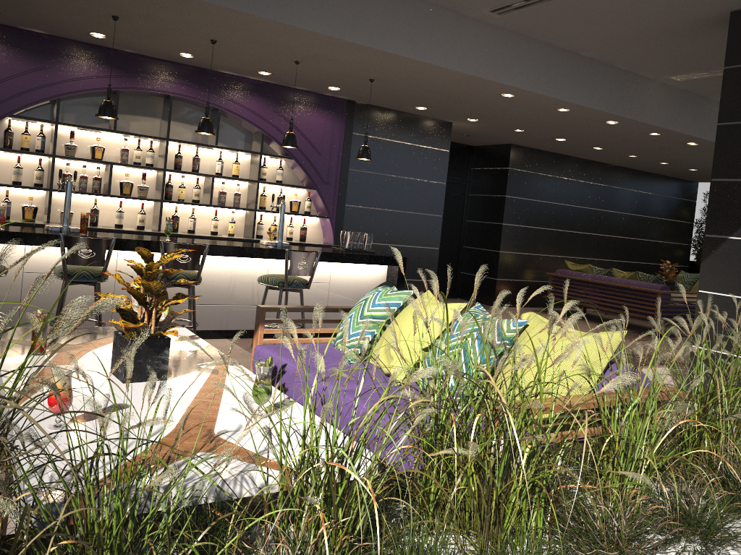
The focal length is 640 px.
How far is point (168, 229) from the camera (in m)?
5.624
